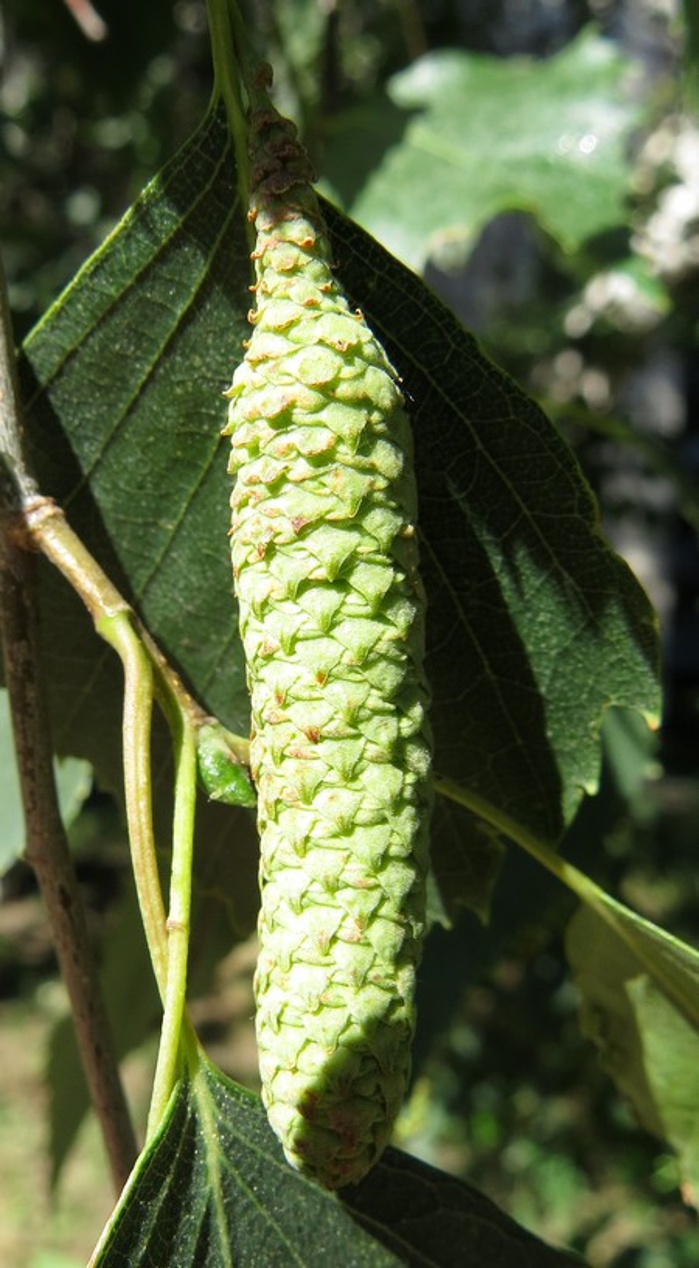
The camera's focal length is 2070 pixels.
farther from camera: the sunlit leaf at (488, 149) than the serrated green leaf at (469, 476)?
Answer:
Yes
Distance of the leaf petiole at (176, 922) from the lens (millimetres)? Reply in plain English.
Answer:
Along the camera's viewing axis, the leaf petiole at (176, 922) is 55 mm out.
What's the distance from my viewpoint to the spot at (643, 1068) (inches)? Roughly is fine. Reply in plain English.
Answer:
The spot at (643, 1068) sits 3 in from the camera.
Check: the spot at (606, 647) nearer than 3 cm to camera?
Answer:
No
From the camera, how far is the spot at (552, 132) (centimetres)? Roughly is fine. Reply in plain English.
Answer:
The spot at (552, 132) has a depth from the camera of 10 cm.
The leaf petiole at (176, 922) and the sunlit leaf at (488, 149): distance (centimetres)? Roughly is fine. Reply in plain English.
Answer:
The actual distance between the leaf petiole at (176, 922) and the sunlit leaf at (488, 149) is close to 6 cm.
